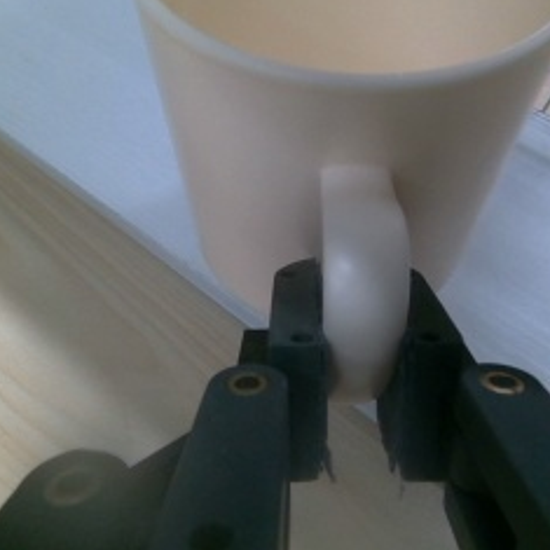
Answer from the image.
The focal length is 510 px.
Determine the physical width of the handle. Use cm. Leave out the unit.
1.2
How long is the handle, in cm? Leave out the unit.
3.8
How far away does the cream mug sit from the point where this was shot, in cm? Leave out the unit.
7.0
Depth of the handle from the viewer, in cm? Leave out the unit.
7.3
